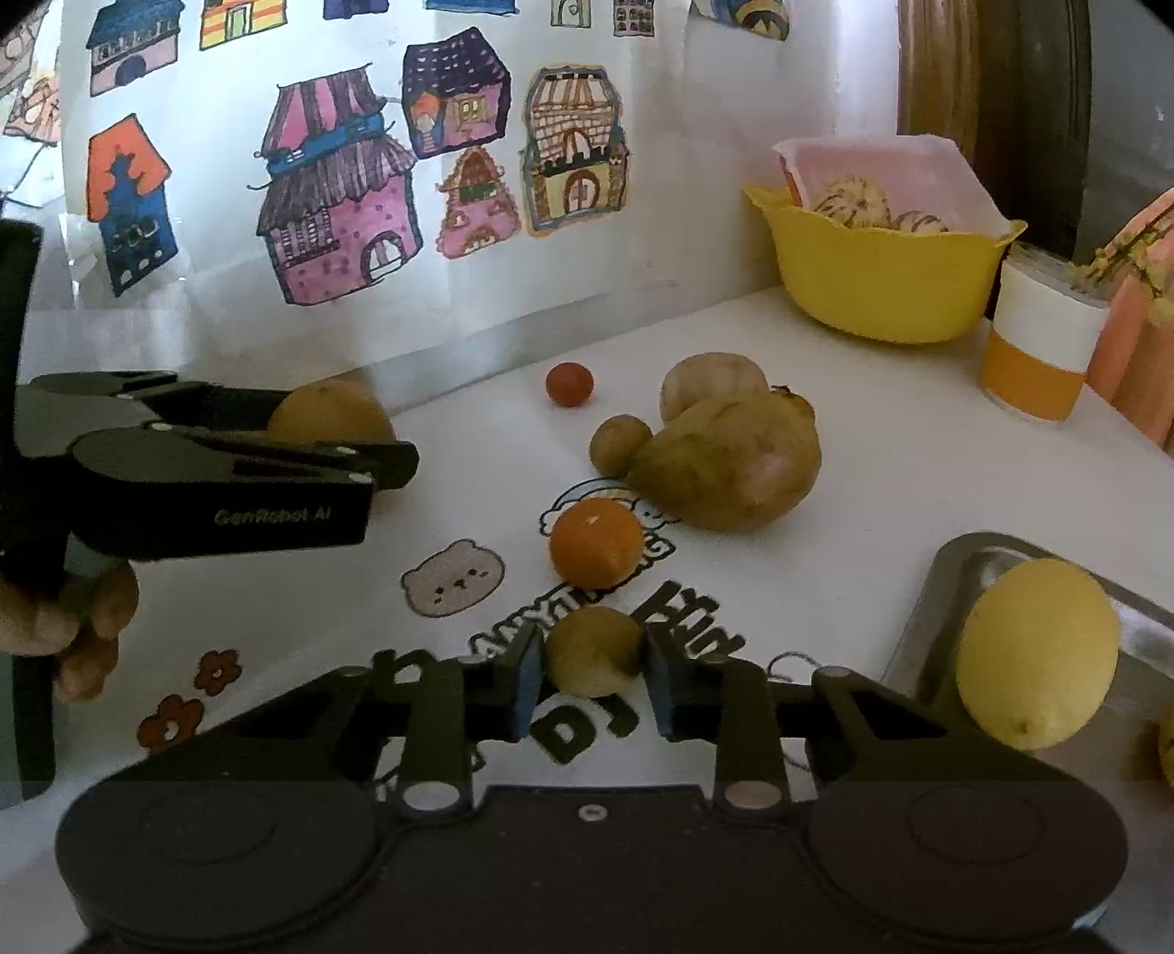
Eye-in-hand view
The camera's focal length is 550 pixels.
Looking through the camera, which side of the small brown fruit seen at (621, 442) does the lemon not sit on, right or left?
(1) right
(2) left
2

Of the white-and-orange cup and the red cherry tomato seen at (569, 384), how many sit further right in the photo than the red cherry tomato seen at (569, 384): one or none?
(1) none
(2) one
2

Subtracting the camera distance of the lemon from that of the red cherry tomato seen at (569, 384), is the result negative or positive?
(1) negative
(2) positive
2

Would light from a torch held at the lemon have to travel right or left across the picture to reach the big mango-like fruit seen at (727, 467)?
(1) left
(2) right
1

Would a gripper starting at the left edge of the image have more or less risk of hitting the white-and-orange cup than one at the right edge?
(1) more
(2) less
2

